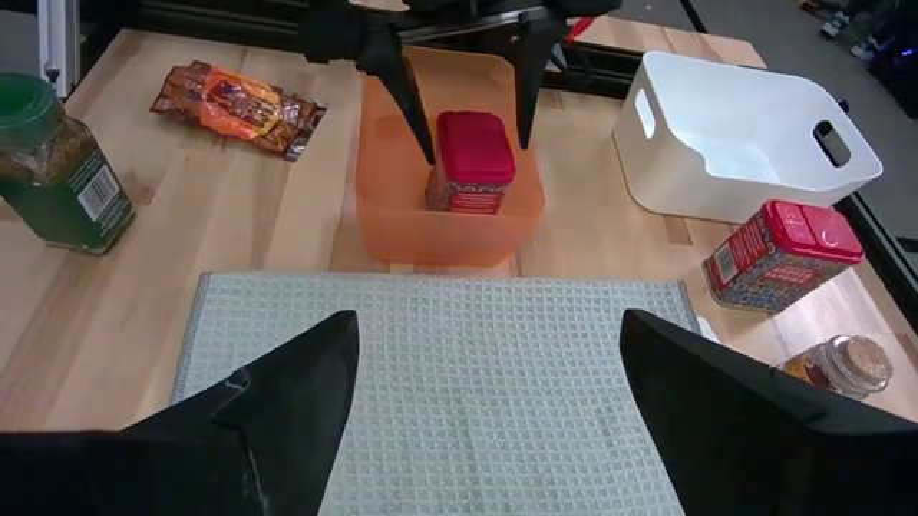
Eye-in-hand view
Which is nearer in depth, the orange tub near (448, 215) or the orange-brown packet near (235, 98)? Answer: the orange tub
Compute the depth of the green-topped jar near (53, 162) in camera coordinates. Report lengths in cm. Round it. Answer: 25 centimeters
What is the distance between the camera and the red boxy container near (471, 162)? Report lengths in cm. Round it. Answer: 30 centimeters
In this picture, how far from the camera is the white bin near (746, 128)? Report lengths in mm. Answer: 504 millimeters
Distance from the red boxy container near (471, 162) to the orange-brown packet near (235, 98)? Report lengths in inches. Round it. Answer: 9 inches
